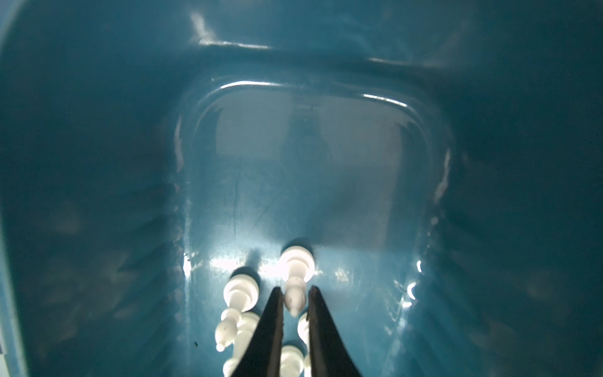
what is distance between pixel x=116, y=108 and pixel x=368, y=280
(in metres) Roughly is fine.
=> About 0.14 metres, straight-line.
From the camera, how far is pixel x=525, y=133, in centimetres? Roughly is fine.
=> It's about 7 centimetres away.
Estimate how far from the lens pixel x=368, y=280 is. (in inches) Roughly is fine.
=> 5 inches, roughly.
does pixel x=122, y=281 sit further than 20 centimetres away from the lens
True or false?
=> False
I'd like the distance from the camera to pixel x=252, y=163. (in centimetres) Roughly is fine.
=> The camera is 11 centimetres from pixel x=252, y=163.
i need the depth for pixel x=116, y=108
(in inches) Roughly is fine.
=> It's about 3 inches away.
